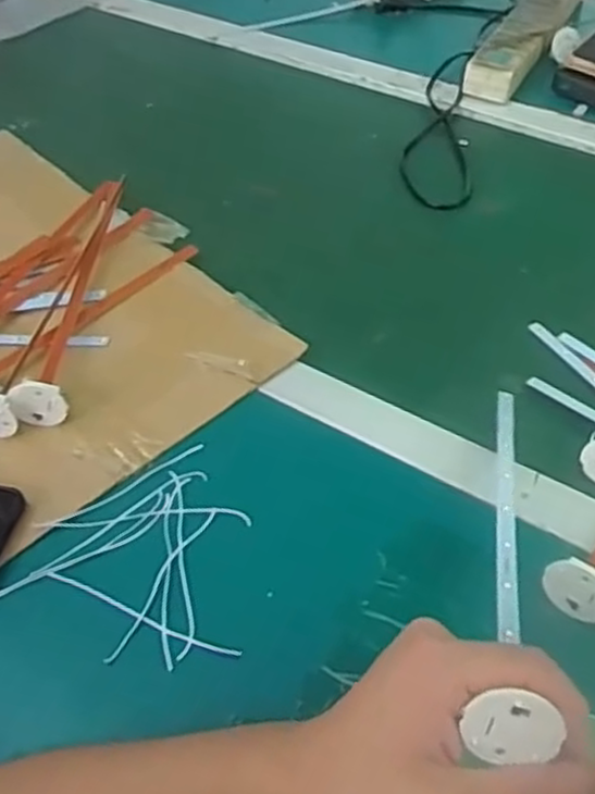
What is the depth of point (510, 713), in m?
0.416
